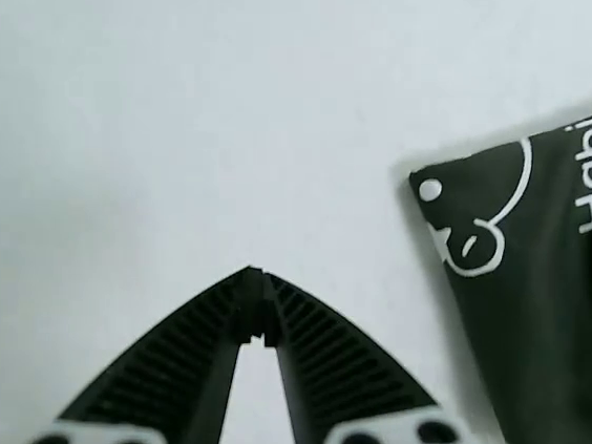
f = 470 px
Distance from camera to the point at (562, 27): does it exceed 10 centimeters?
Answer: yes
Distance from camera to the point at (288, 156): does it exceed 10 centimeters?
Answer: yes
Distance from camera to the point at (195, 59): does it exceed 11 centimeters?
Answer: yes
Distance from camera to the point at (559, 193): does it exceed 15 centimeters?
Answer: yes
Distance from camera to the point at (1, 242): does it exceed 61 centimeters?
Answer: no
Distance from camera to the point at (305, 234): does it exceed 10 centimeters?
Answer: yes
